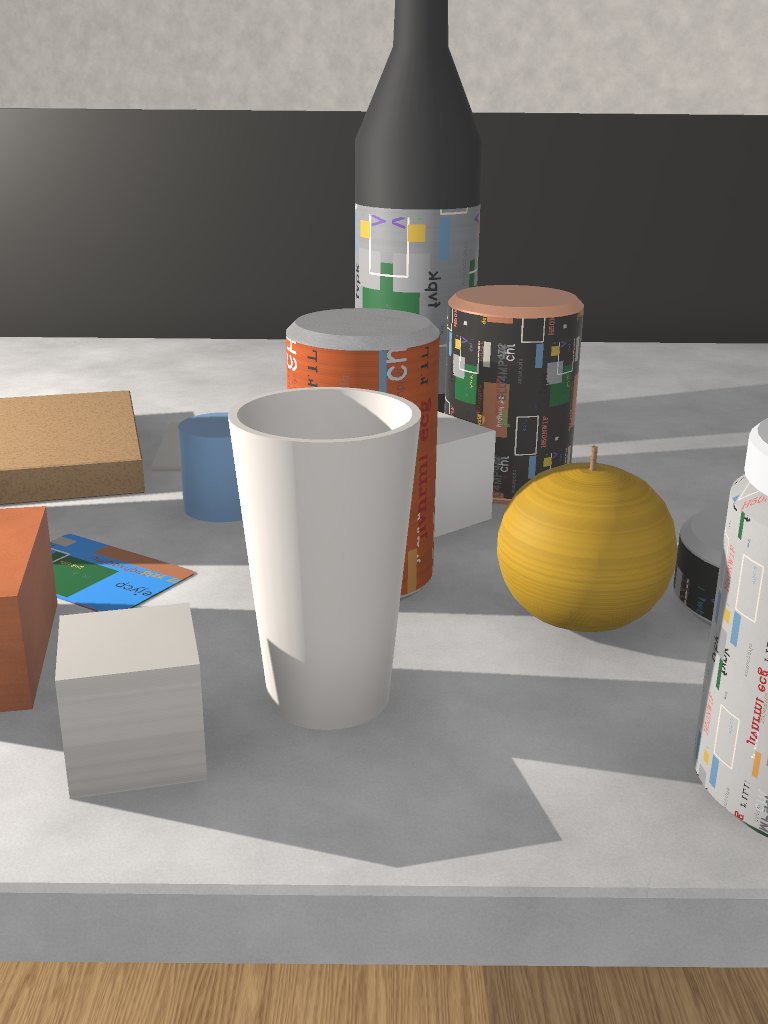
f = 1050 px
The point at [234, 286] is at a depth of 946mm.
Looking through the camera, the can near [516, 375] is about 555mm away.
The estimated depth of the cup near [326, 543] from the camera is 345mm.
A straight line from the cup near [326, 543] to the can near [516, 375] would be 242mm long.
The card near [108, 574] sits 496mm from the camera.
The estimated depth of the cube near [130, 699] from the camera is 334mm.
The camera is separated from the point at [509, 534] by 434mm.
